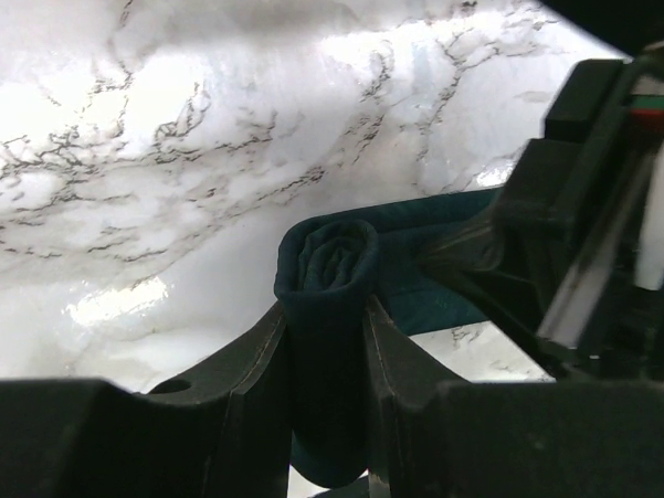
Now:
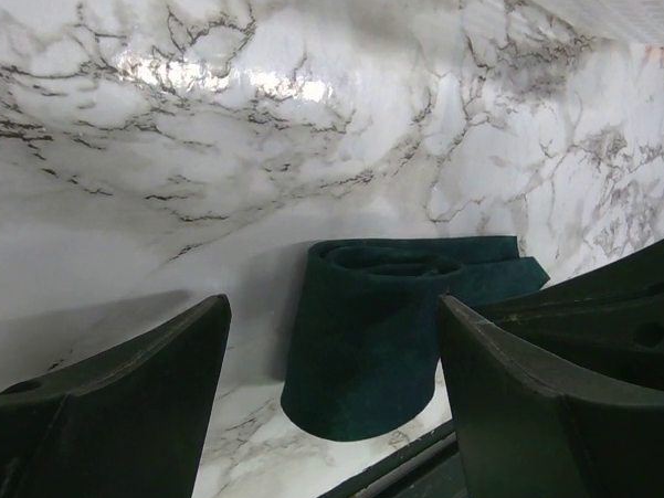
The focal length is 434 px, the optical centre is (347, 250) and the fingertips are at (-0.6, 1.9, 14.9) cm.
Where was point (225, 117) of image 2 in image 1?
[134, 167]
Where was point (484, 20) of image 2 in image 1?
out of view
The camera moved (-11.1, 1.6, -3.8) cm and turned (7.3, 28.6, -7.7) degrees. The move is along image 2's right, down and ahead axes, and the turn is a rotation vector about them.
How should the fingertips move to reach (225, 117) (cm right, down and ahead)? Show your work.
Match in image 1: (134, 167)
Lens distortion: small
With the camera's turn undone = (134, 167) rotated by (-7.3, -28.6, 7.7) degrees = (-231, 135)
Parallax in x = -231 - 225 = -456 px
Pixels from centre = -231 - 347 = -578 px
Depth = (focal length * move right - pixels from centre * move ahead) / parallax = (434 * (-11.1) - (-578) * (-3.8)) / (-456) = (-4817.4 - 2196.4) / (-456) = -7013.8 / (-456) = 15.4 cm
Right of the camera = (x - centre x) * depth / focal length = (225 - 347) * 15.4 / 434 = -4.3 cm
Down from the camera = (y - centre y) * depth / focal length = (117 - 250) * 15.4 / 434 = -4.7 cm
Offset = (right, down, depth) - fingertips = (-4.3, -4.7, 15.4) - (-0.6, 1.9, 14.9) = (-3.7, -6.6, 0.5) cm
Between the fingers? no
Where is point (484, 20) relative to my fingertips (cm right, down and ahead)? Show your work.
Match in image 1: out of view, so can't triangulate
Estimated depth ~ 23.4 cm
Right of the camera ~ 7.5 cm
Down from the camera ~ -12.6 cm
Offset = (right, down, depth) - fingertips = (7.5, -12.6, 23.4) - (-0.6, 1.9, 14.9) = (8.1, -14.5, 8.5) cm
Between the fingers? no
